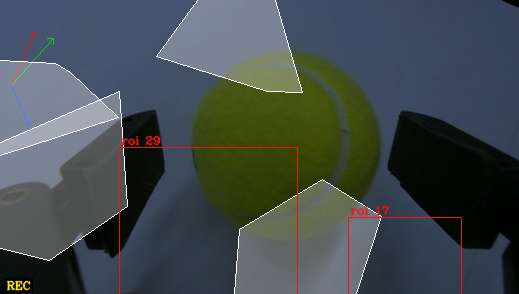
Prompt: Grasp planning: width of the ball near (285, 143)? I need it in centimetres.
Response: about 5.7 cm

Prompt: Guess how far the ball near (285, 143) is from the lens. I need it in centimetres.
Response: about 6.8 cm

